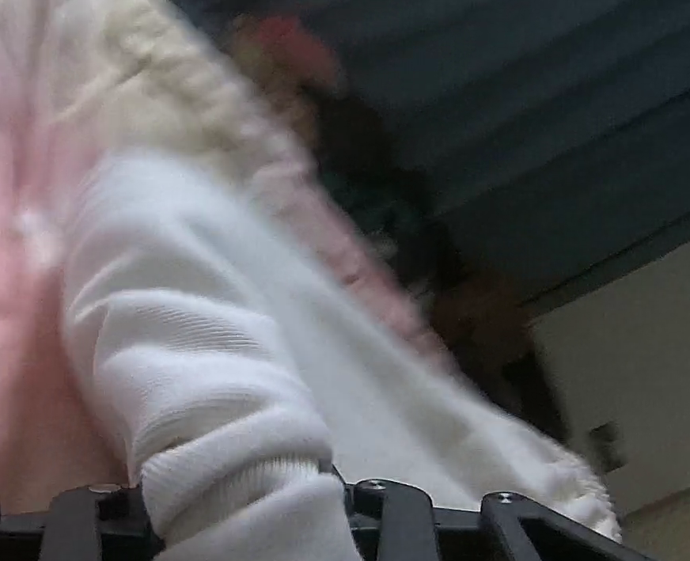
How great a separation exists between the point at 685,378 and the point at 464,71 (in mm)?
1222

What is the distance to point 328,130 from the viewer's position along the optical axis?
1.344m

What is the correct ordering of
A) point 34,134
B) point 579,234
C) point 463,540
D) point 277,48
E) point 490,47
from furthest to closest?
point 579,234 → point 490,47 → point 277,48 → point 34,134 → point 463,540

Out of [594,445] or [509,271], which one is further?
[509,271]

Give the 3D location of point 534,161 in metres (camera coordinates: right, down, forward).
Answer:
(0.638, -0.390, 1.868)

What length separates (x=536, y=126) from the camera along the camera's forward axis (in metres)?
1.779

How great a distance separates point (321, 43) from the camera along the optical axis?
1.471 m

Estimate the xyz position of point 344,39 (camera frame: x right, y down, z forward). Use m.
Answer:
(0.018, -0.655, 1.524)

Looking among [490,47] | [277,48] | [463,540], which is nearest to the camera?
[463,540]

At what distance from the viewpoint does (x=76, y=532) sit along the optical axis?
0.251 ft

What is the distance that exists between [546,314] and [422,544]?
235.1 cm

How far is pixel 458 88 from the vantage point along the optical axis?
1.672 m

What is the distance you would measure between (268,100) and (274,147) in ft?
1.993

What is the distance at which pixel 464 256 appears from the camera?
209.9cm

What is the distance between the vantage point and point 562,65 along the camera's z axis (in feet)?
5.353

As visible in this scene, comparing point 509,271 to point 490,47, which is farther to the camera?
point 509,271

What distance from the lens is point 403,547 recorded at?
0.081m

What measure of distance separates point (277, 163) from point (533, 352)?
1.572 meters

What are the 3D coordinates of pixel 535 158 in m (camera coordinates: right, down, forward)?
(0.641, -0.400, 1.864)

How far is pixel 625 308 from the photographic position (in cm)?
207.6

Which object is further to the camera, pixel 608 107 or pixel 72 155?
pixel 608 107

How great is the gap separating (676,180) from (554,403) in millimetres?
949

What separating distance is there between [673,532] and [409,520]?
5.771 feet
